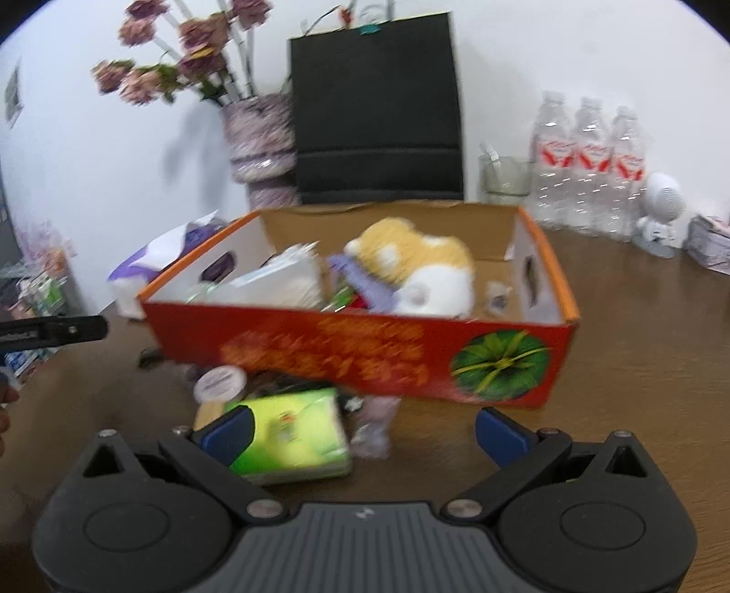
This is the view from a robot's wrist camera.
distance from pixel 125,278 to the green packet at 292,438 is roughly 308mm
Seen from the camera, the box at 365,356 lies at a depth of 210mm.
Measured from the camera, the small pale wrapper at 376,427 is 202mm away.
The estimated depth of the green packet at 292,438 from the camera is 176mm.
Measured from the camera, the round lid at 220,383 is 241mm away.
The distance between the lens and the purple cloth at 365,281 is 277mm.
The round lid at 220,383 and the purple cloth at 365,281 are 142mm apart.
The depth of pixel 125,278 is 322mm.
